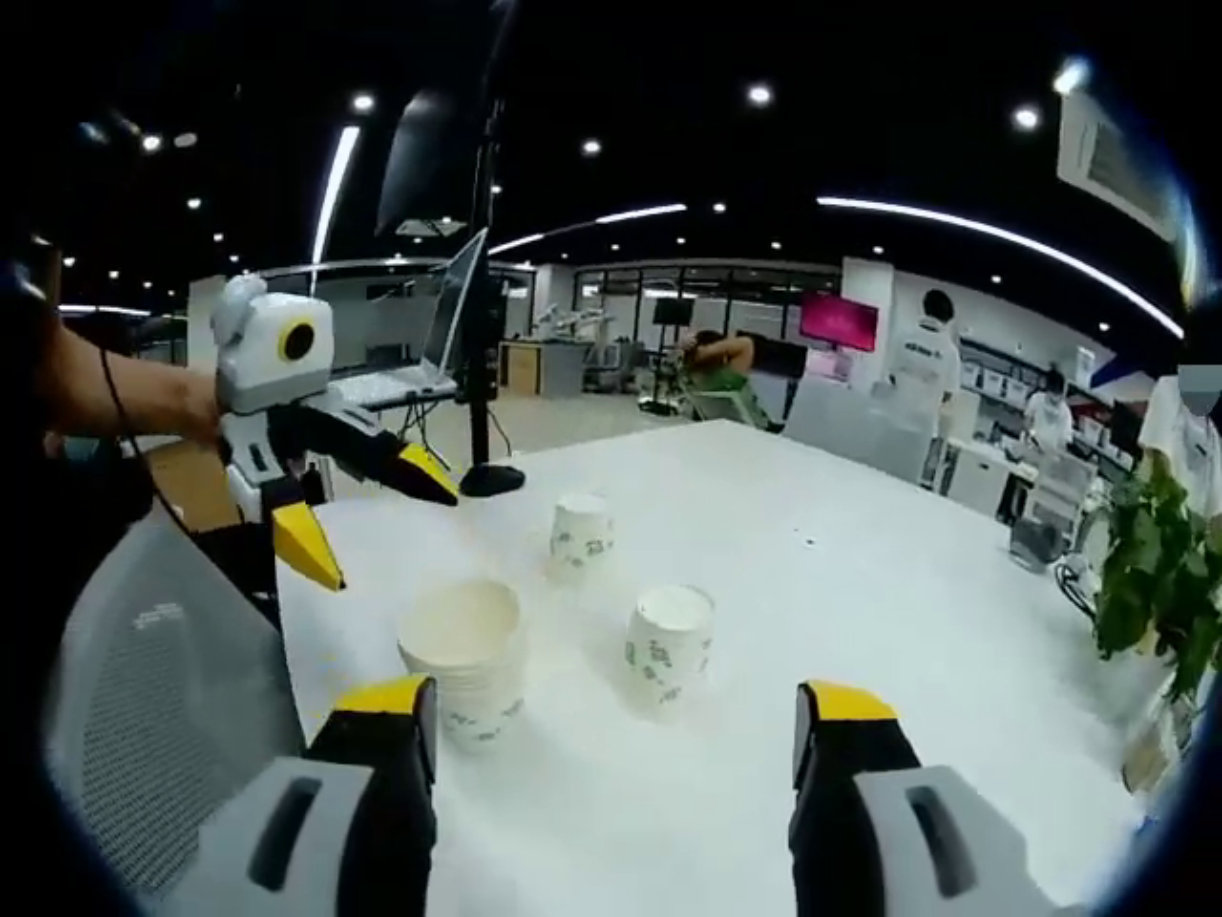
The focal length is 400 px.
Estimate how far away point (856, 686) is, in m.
0.275
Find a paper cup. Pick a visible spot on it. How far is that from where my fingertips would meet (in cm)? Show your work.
Where the fingertips would meet: pixel (645, 654), depth ≈ 12.8 cm
Paper cup: pixel (583, 526), depth ≈ 36.5 cm
Ahead = object depth − fingertip depth = 36.5 − 12.8 = 23.7 cm
Right of the fingertips ≈ -3.7 cm
Down from the fingertips ≈ -2.3 cm
Distance = √(ahead² + right² + down²) = √(23.7² + (-3.7)² + (-2.3)²) = 24.1 cm
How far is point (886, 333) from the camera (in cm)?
376.5
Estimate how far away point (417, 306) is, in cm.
504.6
